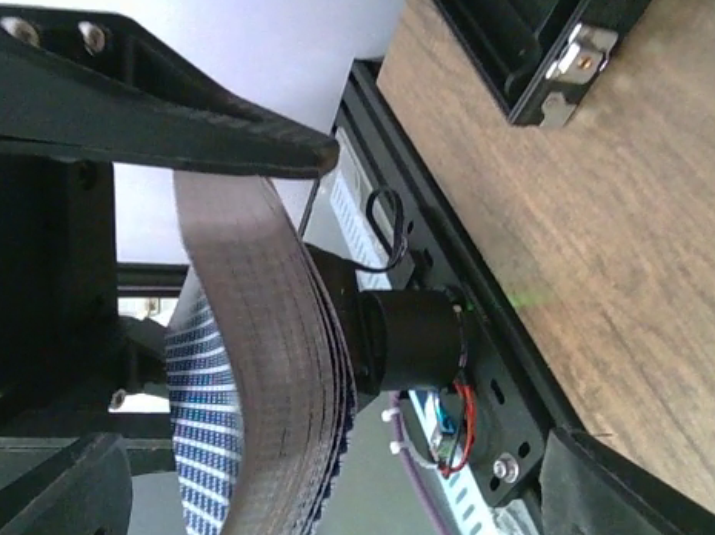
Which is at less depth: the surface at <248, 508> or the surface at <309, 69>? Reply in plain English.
the surface at <248, 508>
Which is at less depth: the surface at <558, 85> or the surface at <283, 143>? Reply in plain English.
the surface at <283, 143>
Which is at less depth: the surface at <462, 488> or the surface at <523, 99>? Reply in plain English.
the surface at <523, 99>
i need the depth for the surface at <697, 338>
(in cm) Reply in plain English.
24.4 cm or so.
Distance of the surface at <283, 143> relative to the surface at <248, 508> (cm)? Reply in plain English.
Approximately 6.0 cm.
